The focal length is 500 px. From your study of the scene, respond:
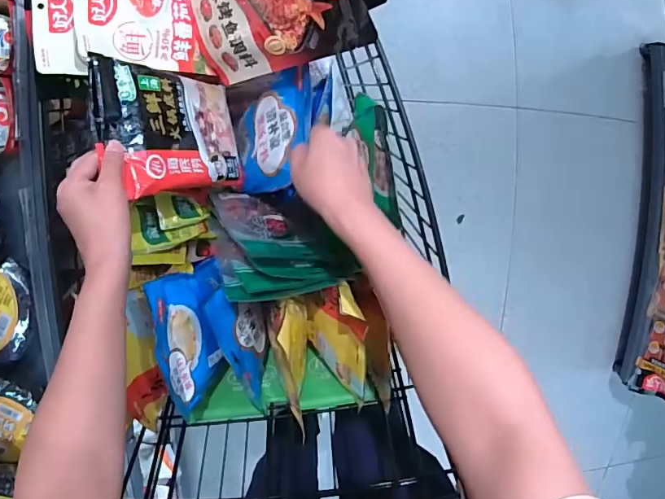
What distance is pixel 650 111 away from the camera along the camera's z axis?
125.3 cm

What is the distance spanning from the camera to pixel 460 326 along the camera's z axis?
1.195 feet

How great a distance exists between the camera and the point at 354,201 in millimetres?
449

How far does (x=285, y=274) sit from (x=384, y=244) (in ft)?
0.566

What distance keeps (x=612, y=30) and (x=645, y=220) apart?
591 mm

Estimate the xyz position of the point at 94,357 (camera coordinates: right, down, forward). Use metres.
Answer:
(-0.197, 0.092, 0.378)

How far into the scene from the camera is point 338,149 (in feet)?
1.610

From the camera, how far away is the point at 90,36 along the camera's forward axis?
495mm

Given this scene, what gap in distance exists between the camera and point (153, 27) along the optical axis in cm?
56.0

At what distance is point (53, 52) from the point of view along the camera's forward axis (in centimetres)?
46.8

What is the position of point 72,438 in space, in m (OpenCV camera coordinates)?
(-0.195, 0.149, 0.329)

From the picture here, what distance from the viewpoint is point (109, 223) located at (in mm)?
426

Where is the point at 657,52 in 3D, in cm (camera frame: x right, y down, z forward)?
(101.0, -56.6, 118.6)

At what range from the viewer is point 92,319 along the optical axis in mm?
393
